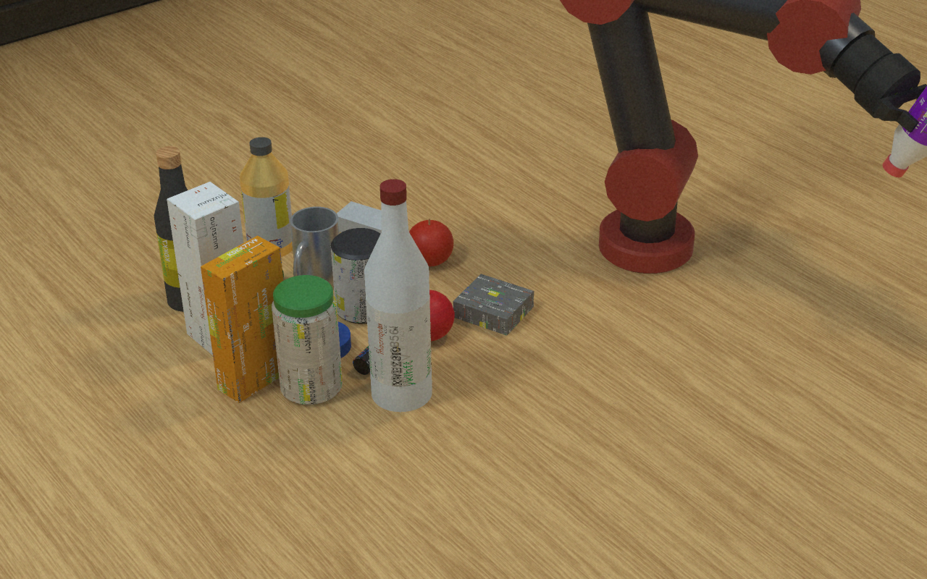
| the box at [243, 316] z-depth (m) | 1.70 |
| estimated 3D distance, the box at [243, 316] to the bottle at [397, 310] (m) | 0.19 |
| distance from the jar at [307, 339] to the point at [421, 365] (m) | 0.14 |
